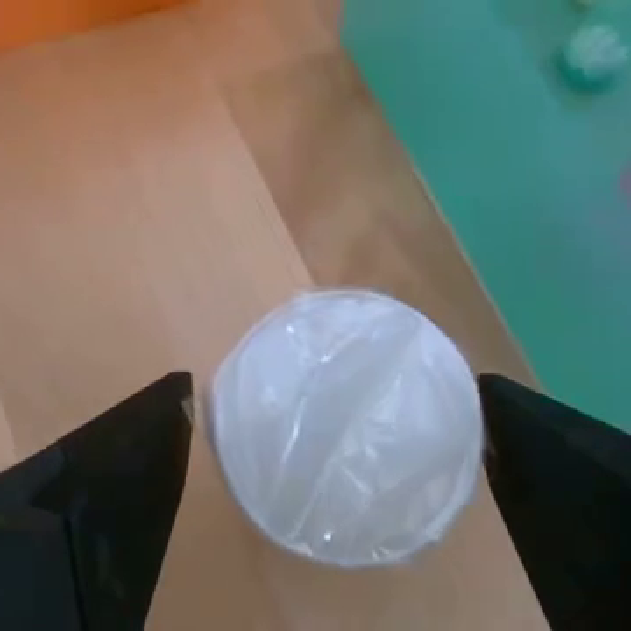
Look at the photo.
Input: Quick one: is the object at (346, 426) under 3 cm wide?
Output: nope
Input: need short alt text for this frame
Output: Black gripper jaws on either side of a round white object with a shiny, wrinkled top.
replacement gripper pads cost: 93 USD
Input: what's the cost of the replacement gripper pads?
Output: The replacement gripper pads cost 93 USD.
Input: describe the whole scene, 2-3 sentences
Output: Two black gripper jaws come in from the left and right edges, with a round white object between them that has a shiny, wrinkled top like plastic film. Below it is a light wood-toned surface, with a green area at the upper right that has a small pale, blurry item on it. A bit of something orange shows in the top left corner.
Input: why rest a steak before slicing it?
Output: Resting lets the juices settle so less runs out when you cut it.
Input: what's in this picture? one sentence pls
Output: A round white object with a shiny, plastic-looking top sits between two black gripper jaws, over a light wood-coloured surface with a green area to one side.
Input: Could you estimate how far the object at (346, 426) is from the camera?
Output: 9.4 cm
